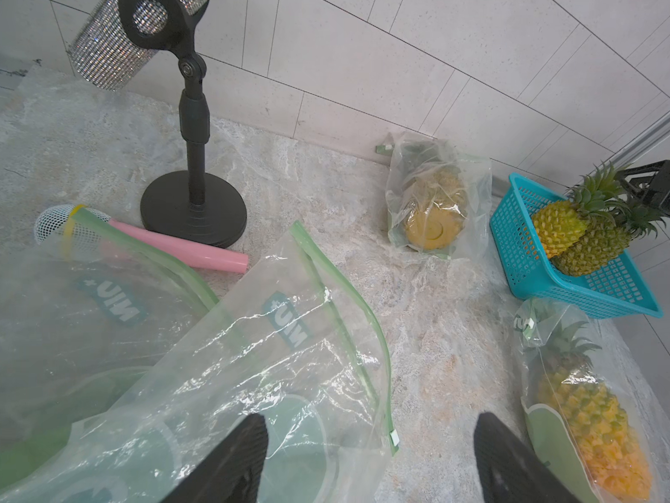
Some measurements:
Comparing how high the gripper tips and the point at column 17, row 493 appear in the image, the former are higher.
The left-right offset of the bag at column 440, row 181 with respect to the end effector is 10.0 cm to the right.
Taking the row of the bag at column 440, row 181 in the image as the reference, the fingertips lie below it.
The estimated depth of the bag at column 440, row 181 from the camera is 42.5 cm.
